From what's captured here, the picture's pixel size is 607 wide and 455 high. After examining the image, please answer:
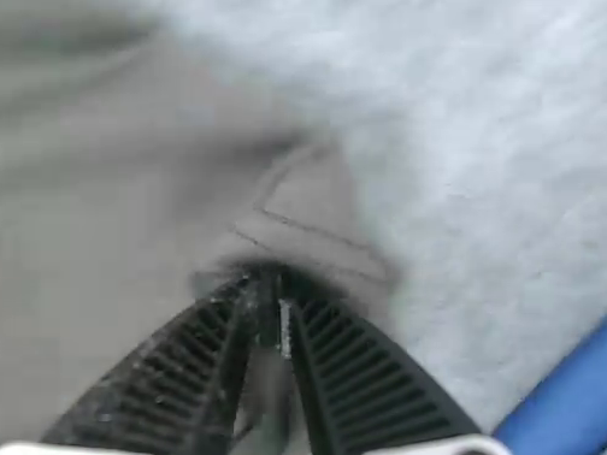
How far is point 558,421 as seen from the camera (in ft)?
0.533

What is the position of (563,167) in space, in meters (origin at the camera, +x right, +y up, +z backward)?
(0.073, 0.017, -0.155)

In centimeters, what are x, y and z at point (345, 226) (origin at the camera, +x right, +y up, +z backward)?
(1.2, 0.0, -15.1)

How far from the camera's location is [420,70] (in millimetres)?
143

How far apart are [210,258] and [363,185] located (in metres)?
0.046

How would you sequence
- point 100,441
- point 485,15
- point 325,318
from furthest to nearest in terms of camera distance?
point 485,15 > point 325,318 > point 100,441

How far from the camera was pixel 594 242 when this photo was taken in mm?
162

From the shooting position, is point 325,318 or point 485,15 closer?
point 325,318

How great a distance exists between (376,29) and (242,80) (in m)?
0.037

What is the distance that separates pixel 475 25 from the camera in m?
0.141

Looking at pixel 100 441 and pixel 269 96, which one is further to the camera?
pixel 269 96

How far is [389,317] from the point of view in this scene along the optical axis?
16.4 cm

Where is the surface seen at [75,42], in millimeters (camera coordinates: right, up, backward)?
(-55, 45, -132)

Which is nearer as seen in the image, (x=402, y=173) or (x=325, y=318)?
(x=325, y=318)

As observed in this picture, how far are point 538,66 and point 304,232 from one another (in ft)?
0.251

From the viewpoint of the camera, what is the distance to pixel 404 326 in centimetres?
16.5

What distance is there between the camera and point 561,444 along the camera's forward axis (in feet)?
0.523

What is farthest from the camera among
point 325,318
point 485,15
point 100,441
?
point 485,15

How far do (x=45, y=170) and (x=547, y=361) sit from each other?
0.157m

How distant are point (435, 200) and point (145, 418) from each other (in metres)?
0.099

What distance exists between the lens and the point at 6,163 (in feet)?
0.454

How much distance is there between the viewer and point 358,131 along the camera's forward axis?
14.7 cm

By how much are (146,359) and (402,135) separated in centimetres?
8.8
